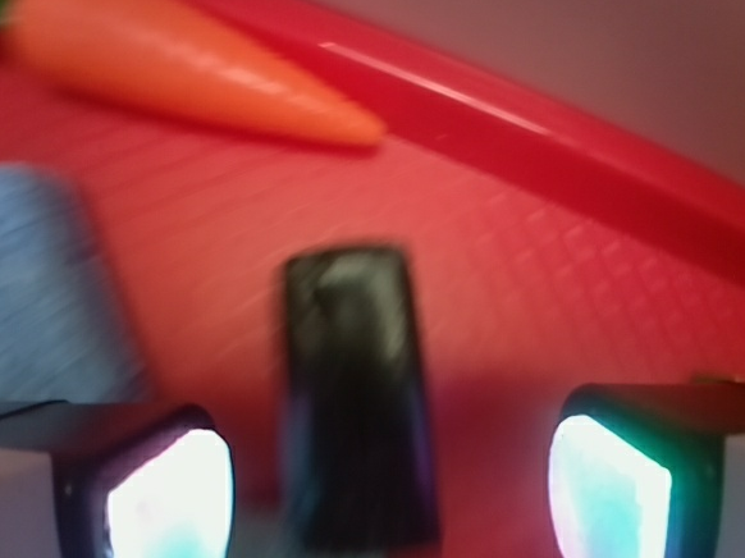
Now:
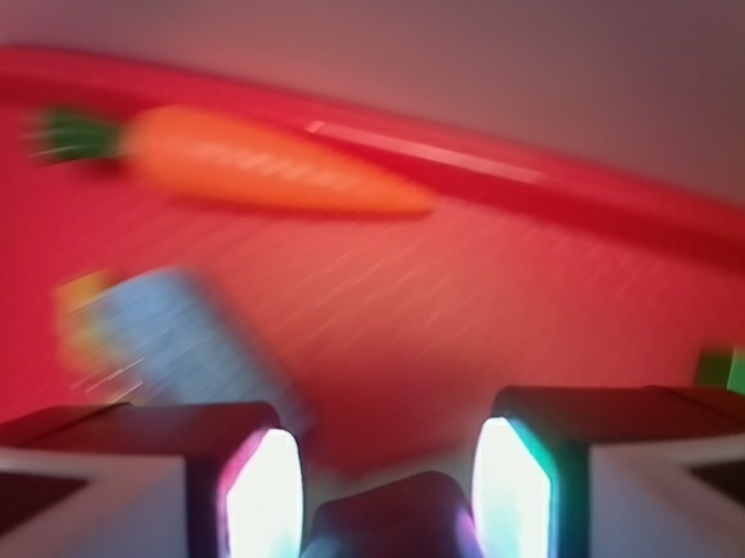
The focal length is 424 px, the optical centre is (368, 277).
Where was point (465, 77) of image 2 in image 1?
[469, 6]
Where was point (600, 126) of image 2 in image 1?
[631, 100]
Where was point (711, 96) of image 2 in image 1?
out of view
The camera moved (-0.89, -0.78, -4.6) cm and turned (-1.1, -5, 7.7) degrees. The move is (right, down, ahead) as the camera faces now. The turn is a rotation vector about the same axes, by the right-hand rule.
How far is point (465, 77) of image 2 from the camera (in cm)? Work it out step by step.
In image 1: (469, 6)
Lens distortion: too large to triangulate
Depth ≈ 16.1 cm
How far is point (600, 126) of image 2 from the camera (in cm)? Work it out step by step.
In image 1: (631, 100)
Lens distortion: too large to triangulate
Depth ≈ 16.1 cm
